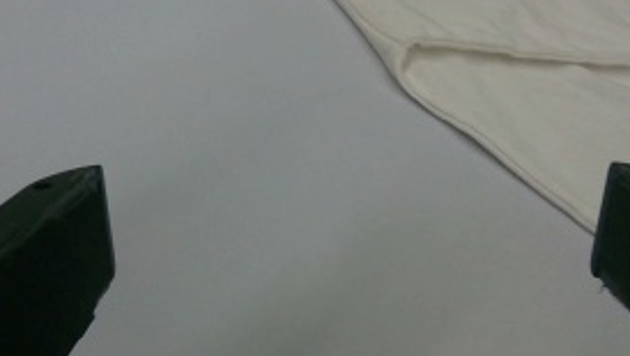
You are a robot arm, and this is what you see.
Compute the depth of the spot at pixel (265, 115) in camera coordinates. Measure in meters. approx. 0.224 m
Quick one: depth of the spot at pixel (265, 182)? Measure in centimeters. approx. 20.2 cm
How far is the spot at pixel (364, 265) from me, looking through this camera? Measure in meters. approx. 0.185 m
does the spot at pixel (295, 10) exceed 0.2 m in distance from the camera yep
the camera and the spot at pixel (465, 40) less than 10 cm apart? nope
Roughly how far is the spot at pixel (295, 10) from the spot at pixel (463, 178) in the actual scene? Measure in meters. approx. 0.135 m
